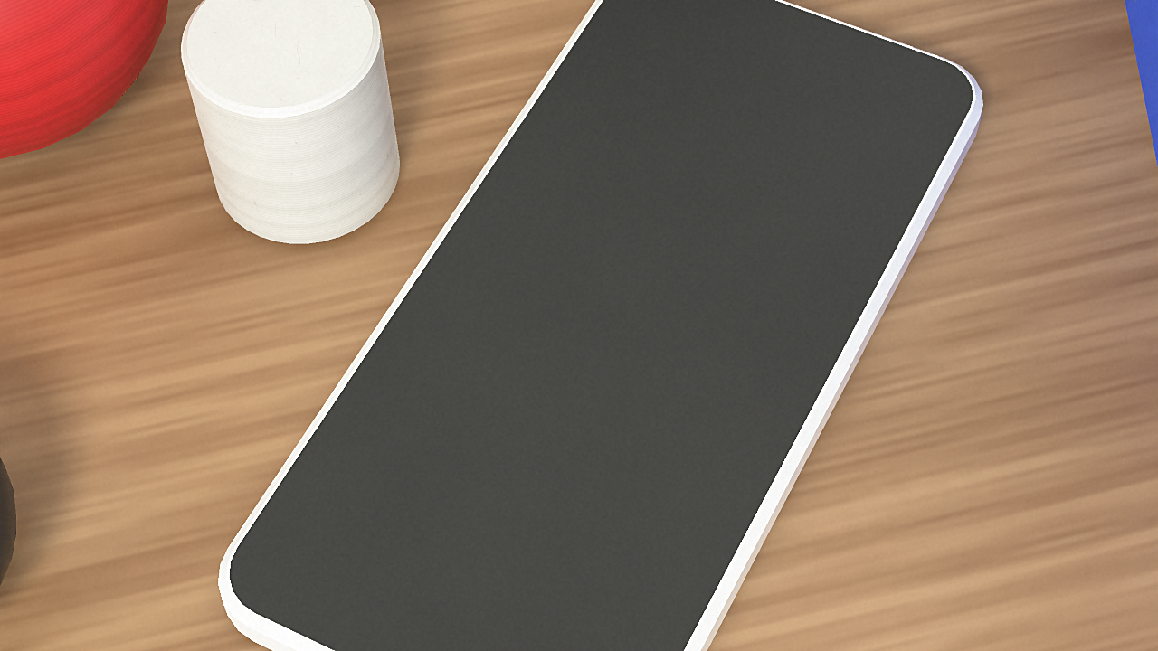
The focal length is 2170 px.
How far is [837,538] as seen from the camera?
1.150 ft

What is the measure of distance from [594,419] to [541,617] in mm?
36

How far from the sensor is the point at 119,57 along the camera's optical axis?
0.37 m

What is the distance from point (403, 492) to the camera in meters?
0.35

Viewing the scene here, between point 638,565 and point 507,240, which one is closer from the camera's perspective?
point 638,565

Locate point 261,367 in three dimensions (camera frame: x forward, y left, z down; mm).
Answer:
(371, 54, 7)

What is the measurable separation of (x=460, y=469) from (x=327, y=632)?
0.04 metres

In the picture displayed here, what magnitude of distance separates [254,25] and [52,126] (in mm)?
41

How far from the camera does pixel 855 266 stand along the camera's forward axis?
1.214 feet

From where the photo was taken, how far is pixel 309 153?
36.4 centimetres

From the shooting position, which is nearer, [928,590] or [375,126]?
[928,590]

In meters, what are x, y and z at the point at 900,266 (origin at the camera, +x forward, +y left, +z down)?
(0.372, -0.055, -0.010)

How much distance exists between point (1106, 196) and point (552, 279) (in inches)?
3.99

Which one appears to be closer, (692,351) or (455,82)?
(692,351)

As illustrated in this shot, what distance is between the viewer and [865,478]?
35.6cm

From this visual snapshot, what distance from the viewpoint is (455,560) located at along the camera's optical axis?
13.41 inches

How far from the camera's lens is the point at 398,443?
353 millimetres
